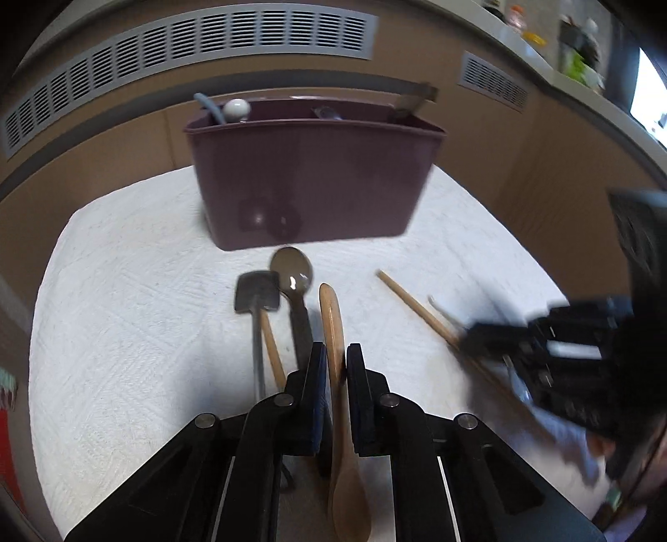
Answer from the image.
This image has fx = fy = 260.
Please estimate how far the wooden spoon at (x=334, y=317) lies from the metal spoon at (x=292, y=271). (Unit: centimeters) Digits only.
6.4
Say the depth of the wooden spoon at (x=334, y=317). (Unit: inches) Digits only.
5.2
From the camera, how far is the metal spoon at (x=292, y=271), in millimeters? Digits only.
182
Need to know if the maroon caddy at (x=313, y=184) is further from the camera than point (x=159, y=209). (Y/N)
N.
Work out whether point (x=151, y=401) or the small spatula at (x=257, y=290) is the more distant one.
small spatula at (x=257, y=290)
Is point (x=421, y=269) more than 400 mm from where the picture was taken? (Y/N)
N.
